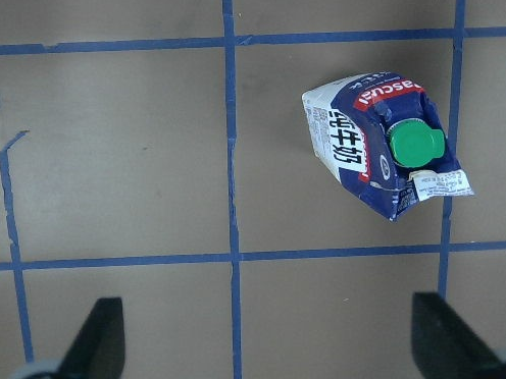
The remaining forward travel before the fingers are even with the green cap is 6 inches.
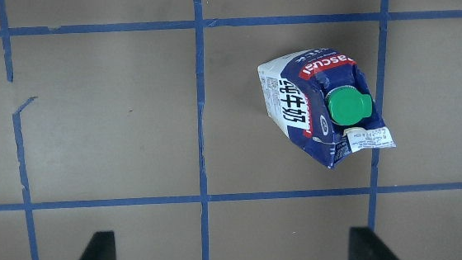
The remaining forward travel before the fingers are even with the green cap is 6 inches.
